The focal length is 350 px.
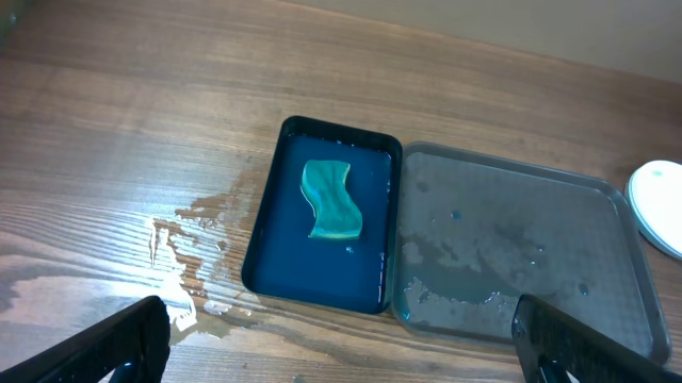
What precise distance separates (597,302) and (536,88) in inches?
16.62

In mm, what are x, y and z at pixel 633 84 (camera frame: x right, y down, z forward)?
(640, -237, 753)

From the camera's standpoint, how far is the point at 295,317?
43.2cm

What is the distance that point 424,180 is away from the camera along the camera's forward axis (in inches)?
21.71

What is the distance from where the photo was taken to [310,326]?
431 millimetres

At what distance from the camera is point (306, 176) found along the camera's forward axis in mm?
490

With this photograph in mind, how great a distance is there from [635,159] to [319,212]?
2.037ft

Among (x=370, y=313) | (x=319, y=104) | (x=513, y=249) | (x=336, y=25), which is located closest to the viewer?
(x=370, y=313)

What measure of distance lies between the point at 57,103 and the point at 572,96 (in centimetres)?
92.7

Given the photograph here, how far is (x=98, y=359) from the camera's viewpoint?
0.226 ft

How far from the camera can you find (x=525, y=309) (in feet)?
0.293

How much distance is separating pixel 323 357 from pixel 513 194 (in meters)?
0.391

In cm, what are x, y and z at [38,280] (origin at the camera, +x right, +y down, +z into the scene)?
(-36.2, 10.5, 40.7)

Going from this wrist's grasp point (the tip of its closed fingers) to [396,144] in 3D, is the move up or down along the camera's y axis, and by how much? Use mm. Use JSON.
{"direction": "up", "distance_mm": 107}

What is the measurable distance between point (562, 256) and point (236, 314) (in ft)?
1.578

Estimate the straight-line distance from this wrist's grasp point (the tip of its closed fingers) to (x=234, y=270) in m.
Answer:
0.383

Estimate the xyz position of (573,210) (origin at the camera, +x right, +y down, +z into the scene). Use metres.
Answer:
(0.384, 0.030, 0.570)

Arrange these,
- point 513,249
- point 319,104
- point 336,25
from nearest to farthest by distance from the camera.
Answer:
point 513,249 < point 319,104 < point 336,25

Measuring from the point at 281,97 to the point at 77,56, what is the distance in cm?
34.3

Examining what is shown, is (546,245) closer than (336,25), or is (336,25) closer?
(546,245)

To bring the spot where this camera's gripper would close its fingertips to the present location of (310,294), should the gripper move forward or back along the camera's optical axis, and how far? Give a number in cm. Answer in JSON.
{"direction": "forward", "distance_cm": 35.0}

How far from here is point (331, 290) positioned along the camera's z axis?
1.479 feet

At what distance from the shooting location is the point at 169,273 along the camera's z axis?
17.02 inches

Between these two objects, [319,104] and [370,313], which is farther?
[319,104]

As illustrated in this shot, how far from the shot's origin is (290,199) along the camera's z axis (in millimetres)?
500

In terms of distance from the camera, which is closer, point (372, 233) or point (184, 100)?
point (372, 233)

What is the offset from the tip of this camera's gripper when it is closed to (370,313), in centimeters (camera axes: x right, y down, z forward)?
(3.6, 12.3, 35.1)
